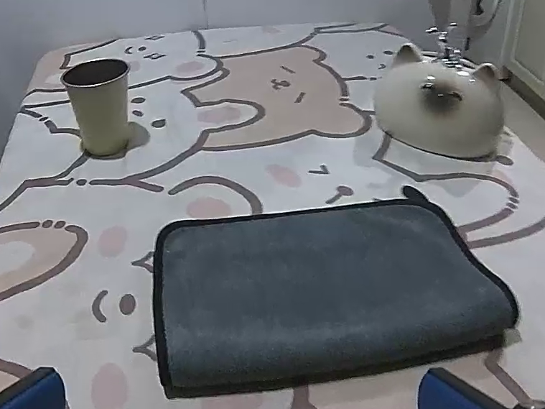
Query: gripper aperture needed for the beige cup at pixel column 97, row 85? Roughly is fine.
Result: Something like 3 inches.
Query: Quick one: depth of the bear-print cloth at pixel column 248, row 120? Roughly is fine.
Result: Estimated at 28 inches.
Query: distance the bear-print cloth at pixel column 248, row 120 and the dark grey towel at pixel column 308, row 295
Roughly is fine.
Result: Somewhere around 13 inches.
